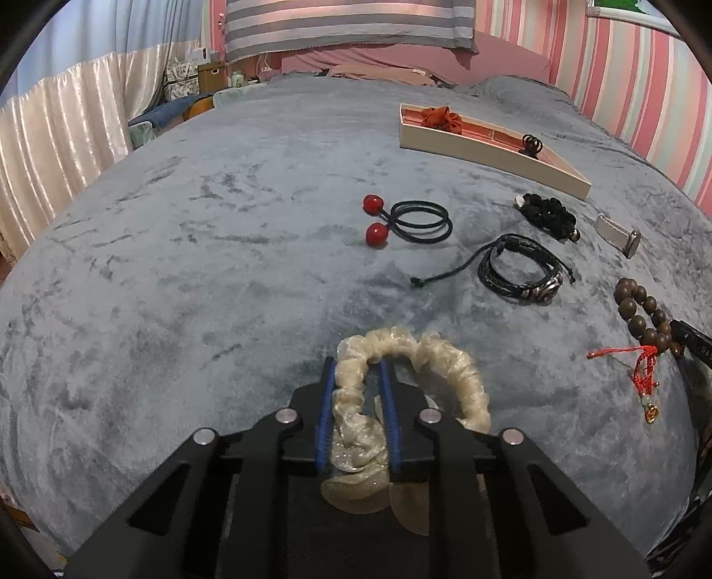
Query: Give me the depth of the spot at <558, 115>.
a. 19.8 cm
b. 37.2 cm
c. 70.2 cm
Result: c
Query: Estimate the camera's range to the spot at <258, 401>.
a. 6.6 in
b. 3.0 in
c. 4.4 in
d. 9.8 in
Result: c
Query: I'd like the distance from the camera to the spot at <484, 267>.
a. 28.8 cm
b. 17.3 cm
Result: b
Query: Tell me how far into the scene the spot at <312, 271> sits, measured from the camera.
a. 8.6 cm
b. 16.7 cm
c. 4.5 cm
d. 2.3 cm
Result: b
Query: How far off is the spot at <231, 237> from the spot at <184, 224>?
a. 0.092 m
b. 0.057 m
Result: b
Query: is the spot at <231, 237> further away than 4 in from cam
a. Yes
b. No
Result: a
